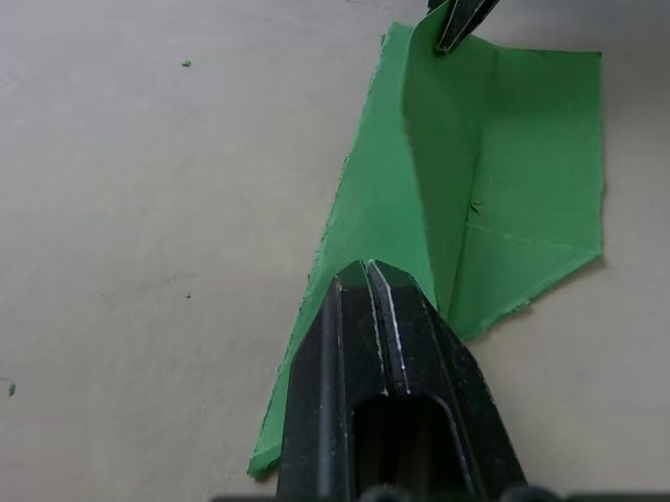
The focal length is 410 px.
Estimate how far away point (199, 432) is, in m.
0.086
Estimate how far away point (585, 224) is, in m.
0.116
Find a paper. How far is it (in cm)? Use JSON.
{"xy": [471, 183], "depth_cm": 12.0}
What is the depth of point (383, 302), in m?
0.073
